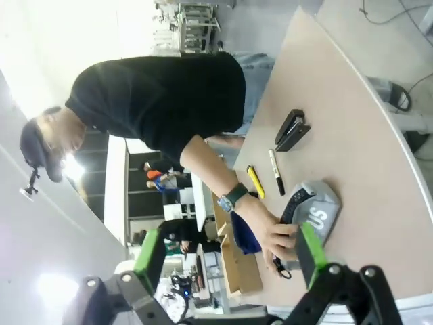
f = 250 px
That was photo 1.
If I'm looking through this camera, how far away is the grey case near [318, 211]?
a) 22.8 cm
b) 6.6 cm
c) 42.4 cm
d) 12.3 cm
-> c
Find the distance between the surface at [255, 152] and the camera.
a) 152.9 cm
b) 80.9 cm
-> b
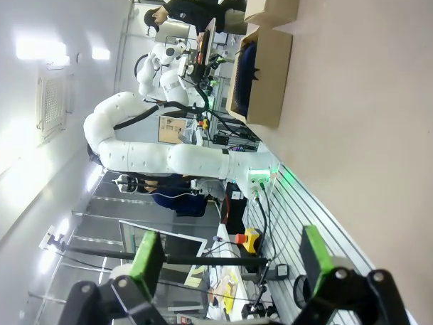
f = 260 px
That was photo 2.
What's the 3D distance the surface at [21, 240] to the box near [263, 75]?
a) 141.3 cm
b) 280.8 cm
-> b
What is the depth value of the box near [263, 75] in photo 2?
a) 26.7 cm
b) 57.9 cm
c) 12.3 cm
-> b
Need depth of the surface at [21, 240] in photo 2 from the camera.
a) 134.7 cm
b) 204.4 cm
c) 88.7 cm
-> b
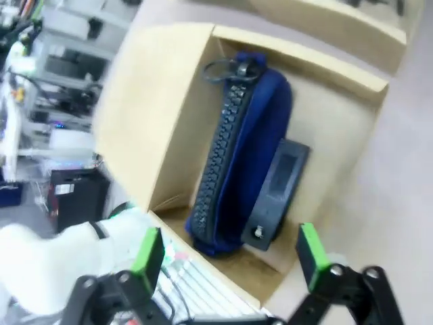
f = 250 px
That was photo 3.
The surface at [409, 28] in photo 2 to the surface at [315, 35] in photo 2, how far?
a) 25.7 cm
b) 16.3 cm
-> a
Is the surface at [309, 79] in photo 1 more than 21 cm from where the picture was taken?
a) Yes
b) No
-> a
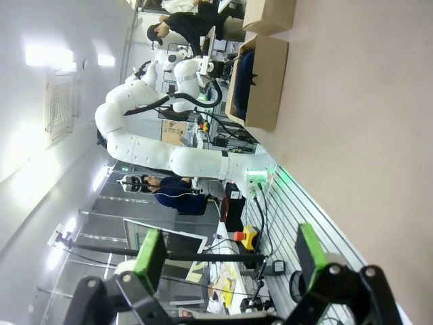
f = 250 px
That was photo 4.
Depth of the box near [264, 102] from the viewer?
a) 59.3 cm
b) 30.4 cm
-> a
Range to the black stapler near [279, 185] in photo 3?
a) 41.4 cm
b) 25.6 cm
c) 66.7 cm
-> b
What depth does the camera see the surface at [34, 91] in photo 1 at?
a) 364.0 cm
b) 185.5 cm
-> a
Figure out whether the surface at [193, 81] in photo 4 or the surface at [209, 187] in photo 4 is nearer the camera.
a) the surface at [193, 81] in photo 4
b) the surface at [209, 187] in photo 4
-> a
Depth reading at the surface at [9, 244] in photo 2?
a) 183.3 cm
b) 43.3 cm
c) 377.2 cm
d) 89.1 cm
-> a
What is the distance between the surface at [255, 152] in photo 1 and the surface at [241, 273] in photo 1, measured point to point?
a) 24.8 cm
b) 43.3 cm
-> b
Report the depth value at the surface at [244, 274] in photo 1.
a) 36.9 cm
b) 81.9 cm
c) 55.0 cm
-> b
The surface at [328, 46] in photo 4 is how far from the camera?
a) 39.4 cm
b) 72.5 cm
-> a
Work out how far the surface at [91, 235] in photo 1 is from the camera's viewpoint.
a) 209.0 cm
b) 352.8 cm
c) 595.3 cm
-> b
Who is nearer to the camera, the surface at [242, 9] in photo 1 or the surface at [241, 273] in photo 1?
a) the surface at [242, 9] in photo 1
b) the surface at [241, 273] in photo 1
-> b
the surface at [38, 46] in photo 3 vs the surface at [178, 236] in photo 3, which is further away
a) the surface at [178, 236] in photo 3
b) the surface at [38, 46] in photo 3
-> b
